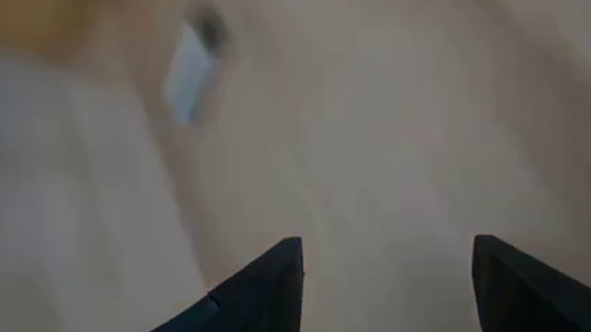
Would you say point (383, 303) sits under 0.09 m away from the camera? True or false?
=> false
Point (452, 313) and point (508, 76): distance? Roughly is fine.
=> 0.07 m
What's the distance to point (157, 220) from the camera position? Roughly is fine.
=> 0.20 m
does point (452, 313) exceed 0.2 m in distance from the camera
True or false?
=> false
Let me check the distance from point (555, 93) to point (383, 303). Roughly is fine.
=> 0.08 m
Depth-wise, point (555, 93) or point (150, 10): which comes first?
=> point (555, 93)
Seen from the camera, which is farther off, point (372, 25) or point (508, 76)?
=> point (372, 25)
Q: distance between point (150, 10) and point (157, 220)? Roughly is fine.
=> 0.10 m
